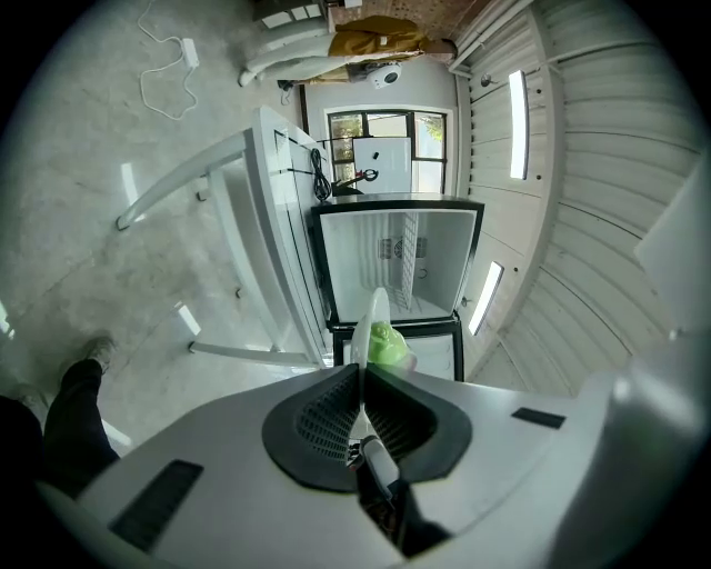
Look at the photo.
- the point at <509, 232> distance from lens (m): 1.8
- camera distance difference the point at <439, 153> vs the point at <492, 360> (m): 0.4
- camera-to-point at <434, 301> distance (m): 0.6
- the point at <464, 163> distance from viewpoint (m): 2.4
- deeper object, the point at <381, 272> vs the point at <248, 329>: point at <248, 329>
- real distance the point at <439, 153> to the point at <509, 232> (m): 2.0
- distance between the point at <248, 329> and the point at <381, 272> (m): 1.1
